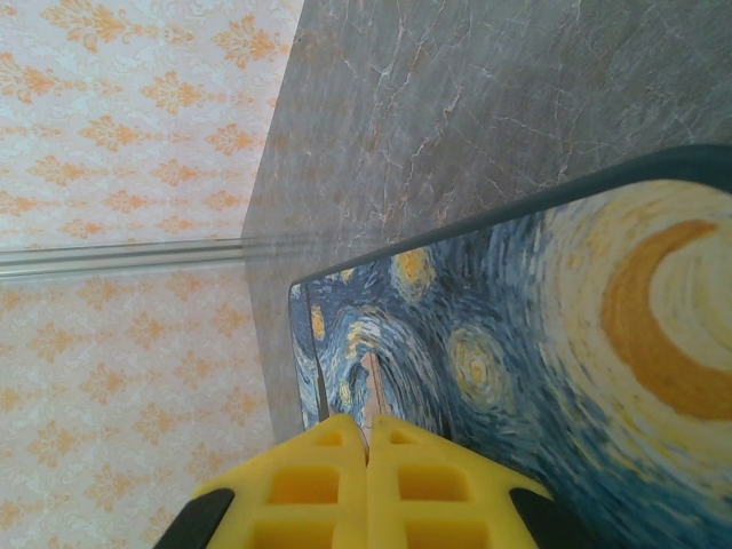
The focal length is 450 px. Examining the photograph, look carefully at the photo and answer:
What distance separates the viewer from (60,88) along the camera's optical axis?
0.405m

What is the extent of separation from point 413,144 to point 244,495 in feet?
0.643

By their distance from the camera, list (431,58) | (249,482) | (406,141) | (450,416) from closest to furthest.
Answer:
(249,482) < (450,416) < (431,58) < (406,141)

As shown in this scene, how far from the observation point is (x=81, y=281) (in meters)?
0.684

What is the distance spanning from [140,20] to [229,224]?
0.382m

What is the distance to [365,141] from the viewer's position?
0.914ft

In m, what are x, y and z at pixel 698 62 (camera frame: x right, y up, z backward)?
(0.080, 0.051, -0.109)

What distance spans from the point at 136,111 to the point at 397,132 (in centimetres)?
33.8

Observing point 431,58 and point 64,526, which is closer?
point 431,58

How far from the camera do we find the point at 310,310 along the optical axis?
15.9 centimetres

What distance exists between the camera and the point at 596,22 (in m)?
0.132

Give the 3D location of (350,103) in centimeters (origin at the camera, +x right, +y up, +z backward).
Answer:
(-1.3, 11.1, -29.5)

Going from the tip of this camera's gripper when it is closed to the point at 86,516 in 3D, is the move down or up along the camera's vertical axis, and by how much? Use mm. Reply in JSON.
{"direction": "down", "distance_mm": 288}

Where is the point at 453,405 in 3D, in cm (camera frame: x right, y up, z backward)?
(1.6, -2.6, -8.8)

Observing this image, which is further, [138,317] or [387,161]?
[138,317]

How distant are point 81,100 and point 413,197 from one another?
373 millimetres

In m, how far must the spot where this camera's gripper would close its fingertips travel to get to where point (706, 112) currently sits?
0.111

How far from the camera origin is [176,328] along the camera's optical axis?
0.710 meters

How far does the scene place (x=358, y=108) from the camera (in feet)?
0.933

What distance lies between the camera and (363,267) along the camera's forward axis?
0.119 metres

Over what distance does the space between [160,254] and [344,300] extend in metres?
0.677

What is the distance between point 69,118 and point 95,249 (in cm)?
29.8

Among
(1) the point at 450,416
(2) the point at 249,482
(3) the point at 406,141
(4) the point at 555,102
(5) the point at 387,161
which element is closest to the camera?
(2) the point at 249,482

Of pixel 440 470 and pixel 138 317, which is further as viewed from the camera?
pixel 138 317

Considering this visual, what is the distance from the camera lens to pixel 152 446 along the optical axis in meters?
0.638

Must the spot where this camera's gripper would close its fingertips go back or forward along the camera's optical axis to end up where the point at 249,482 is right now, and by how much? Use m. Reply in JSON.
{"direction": "back", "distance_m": 0.027}

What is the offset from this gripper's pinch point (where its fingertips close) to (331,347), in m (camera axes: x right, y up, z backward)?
(-0.013, 0.010, -0.052)
